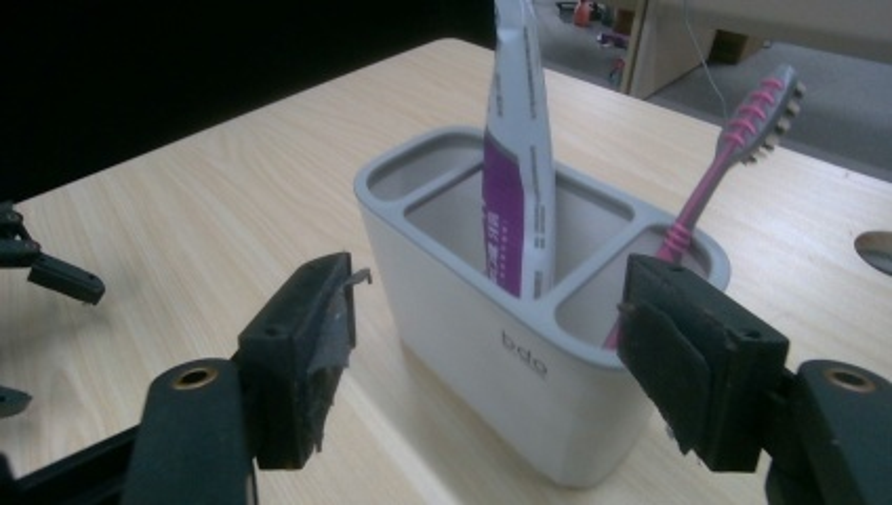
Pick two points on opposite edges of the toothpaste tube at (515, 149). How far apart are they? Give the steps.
Physical size ≈ 2.7 cm
Opposite edges: (484, 149), (550, 149)
Size in pixels = 550 - 484 = 66 px
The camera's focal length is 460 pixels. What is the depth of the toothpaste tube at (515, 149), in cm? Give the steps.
Depth = focal length * physical size / size in pixels = 460 * 2.7 / 66 = 18.8 cm
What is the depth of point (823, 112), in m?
1.507
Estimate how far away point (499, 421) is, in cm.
21.6
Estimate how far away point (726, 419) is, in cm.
6.8
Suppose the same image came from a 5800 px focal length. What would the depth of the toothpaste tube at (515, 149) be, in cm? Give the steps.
Depth = focal length * physical size / size in pixels = 5800 * 2.7 / 66 = 237.3 cm
